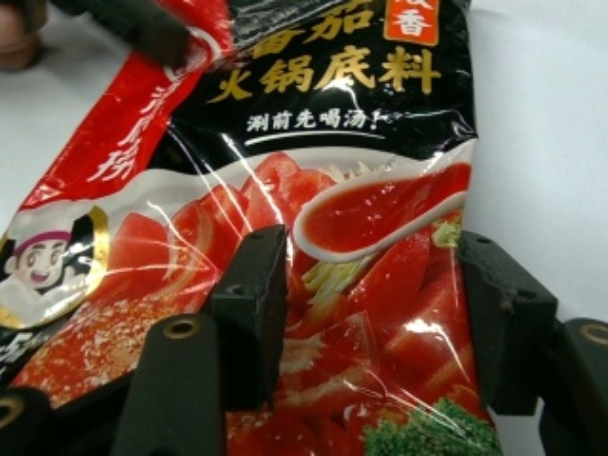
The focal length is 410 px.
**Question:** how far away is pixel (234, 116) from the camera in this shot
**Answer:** 128 millimetres.

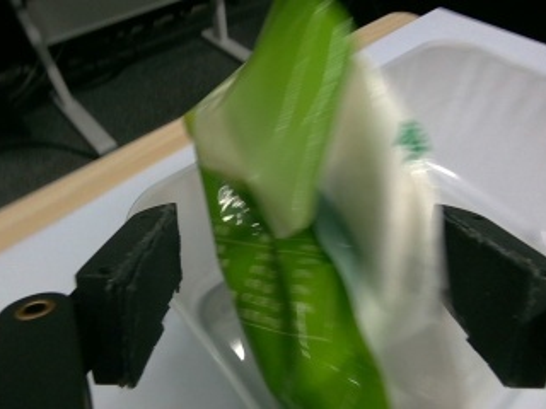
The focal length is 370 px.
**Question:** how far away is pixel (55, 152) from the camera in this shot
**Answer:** 1306 millimetres.

